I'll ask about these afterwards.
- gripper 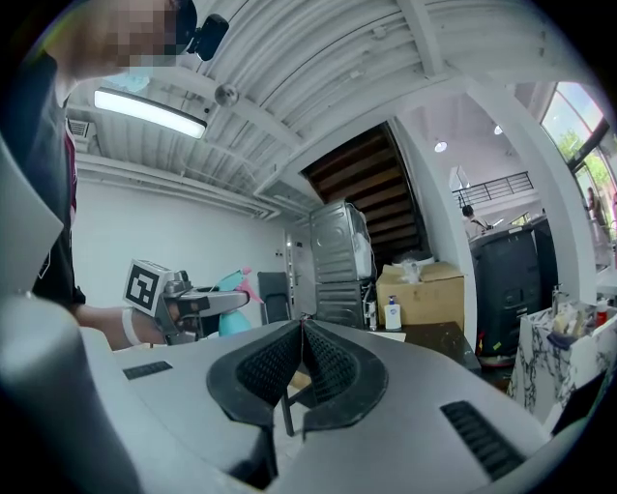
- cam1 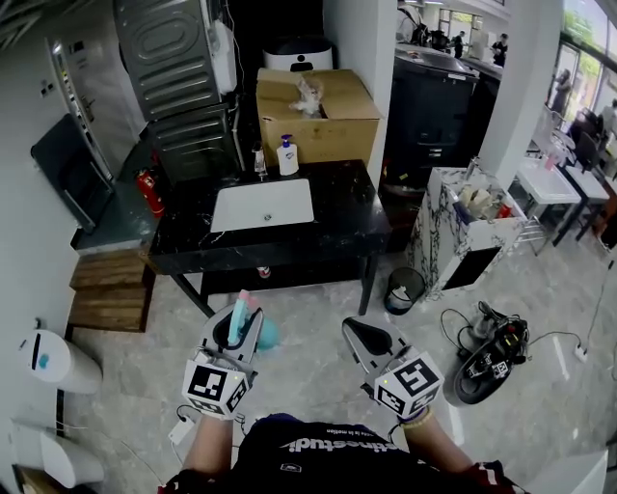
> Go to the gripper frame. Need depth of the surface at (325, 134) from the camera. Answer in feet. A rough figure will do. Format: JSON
{"value_ft": 4}
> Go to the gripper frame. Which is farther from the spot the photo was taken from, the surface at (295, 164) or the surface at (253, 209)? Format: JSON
{"value": "surface at (253, 209)"}
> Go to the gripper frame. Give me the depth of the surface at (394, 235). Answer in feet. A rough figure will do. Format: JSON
{"value_ft": 8}
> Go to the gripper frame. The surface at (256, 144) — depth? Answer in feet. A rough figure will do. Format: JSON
{"value_ft": 5}
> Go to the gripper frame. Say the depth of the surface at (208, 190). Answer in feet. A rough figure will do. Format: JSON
{"value_ft": 6}
